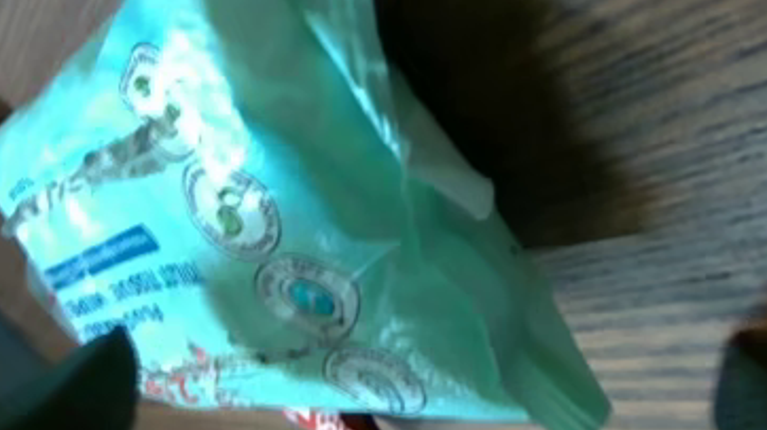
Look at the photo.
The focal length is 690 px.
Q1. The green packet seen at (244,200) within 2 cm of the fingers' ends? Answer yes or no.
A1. No.

